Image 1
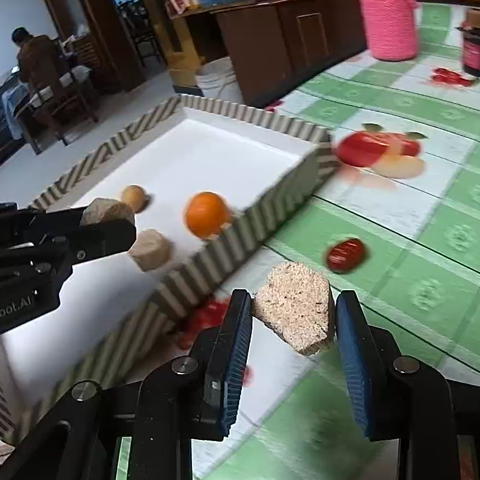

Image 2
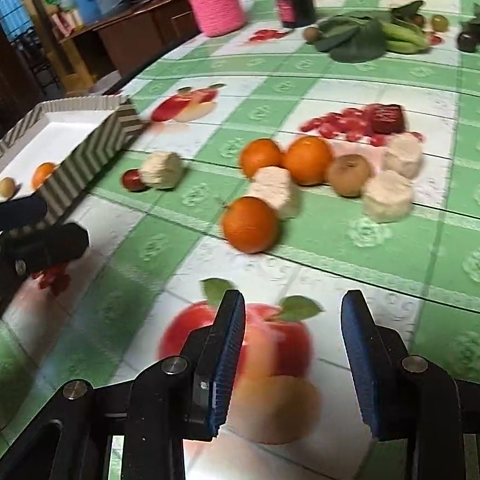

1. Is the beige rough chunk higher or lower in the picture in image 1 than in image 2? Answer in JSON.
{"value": "lower"}
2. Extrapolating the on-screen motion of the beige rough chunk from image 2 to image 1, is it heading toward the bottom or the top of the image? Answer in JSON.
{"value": "the bottom"}
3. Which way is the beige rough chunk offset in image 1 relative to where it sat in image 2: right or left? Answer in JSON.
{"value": "left"}
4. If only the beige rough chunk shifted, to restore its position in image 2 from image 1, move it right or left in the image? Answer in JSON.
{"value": "right"}
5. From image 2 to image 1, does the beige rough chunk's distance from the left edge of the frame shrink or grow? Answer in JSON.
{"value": "shrink"}
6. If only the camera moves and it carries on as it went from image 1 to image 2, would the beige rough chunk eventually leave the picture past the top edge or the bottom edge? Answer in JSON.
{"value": "the top edge"}
